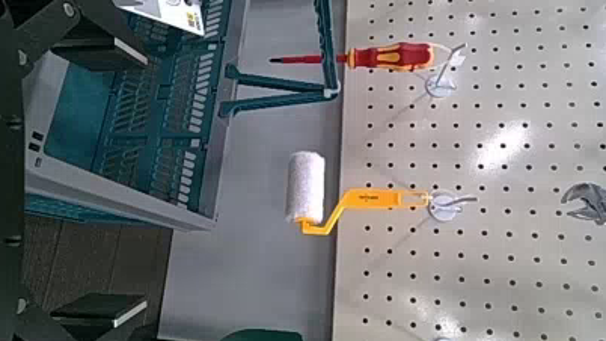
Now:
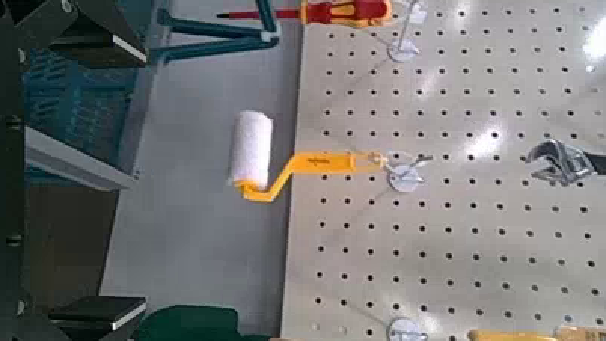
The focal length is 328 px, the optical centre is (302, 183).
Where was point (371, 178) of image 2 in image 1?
[412, 208]
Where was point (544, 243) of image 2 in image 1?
[578, 271]
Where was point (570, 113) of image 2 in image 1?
[602, 147]
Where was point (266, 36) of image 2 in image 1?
[327, 93]
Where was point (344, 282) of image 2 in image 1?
[389, 304]
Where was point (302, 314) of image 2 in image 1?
[350, 333]
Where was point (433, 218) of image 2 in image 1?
[471, 245]
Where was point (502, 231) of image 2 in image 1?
[537, 259]
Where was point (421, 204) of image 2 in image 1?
[459, 232]
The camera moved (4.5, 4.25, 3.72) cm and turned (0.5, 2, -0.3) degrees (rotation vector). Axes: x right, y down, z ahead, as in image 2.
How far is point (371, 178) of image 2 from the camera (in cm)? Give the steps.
In image 1: (412, 208)
Lens distortion: small
Without the rotation = (412, 208) rotated by (-0.5, -2, 0.3) degrees = (399, 211)
Parallax in y = 211 - 178 = 33 px
Pixels from centre = 211 - 183 = 28 px
Depth = (focal length * move down - pixels from centre * move ahead) / parallax = (328 * 4.25 - 28 * 3.72) / 33 = (1394 - 104.16) / 33 = 1289.84 / 33 = 39.1 cm
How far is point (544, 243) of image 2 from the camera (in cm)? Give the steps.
In image 1: (578, 271)
Lens distortion: small
Without the rotation = (578, 271) rotated by (-0.5, -2, 0.3) degrees = (559, 273)
Parallax in y = 273 - 243 = 30 px
Pixels from centre = 273 - 183 = 90 px
Depth = (focal length * move down - pixels from centre * move ahead) / parallax = (328 * 4.25 - 90 * 3.72) / 30 = (1394 - 334.8) / 30 = 1059.2 / 30 = 35.3 cm
